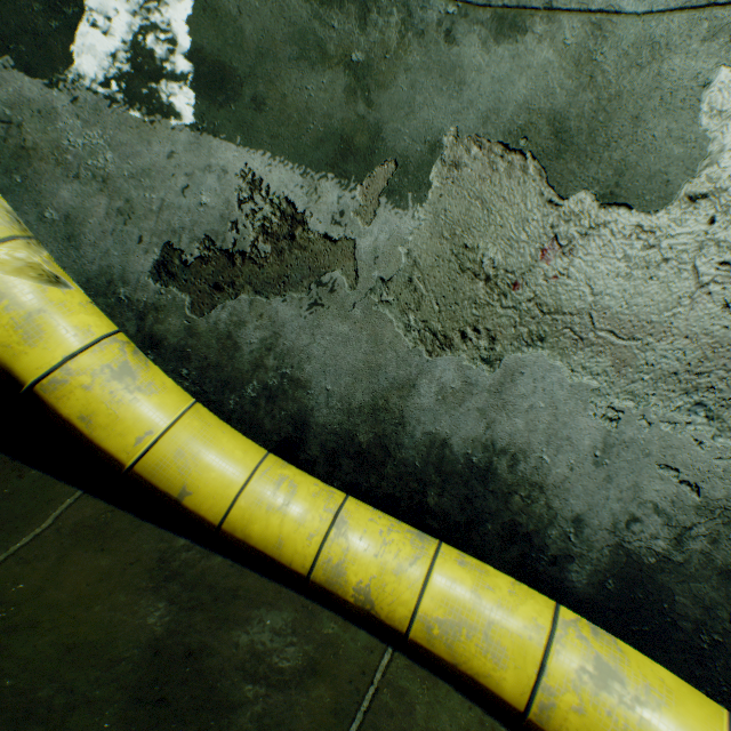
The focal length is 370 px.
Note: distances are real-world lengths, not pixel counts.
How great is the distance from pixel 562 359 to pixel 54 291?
2.12 m

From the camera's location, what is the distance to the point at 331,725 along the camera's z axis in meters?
1.30

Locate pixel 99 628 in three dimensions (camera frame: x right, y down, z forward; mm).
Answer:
(-1015, 1007, 1397)

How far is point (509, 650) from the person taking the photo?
1.29m

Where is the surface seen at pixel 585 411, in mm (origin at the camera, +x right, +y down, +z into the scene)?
(955, 201, 1588)

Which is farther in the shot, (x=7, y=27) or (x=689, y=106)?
(x=7, y=27)

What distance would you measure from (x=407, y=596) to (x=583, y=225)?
1750 mm

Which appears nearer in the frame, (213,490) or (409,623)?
(409,623)

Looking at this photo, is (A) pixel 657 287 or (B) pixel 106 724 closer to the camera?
(B) pixel 106 724

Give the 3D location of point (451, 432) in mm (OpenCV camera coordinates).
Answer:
(433, 335, 1834)

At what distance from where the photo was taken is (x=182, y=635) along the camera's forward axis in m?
1.45

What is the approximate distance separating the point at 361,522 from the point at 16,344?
150cm

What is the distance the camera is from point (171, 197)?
198cm

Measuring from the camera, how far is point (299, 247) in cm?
200

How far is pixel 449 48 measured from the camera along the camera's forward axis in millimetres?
1779

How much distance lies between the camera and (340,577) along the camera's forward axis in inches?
59.9

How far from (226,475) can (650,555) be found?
5.74 feet

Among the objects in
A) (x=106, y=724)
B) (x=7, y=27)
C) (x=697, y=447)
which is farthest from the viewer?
(x=7, y=27)

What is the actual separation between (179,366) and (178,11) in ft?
5.93

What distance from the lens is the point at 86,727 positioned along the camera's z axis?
114 cm

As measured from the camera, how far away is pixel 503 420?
175cm

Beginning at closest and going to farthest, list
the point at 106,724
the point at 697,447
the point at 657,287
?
the point at 106,724 < the point at 697,447 < the point at 657,287

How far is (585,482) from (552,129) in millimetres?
1591
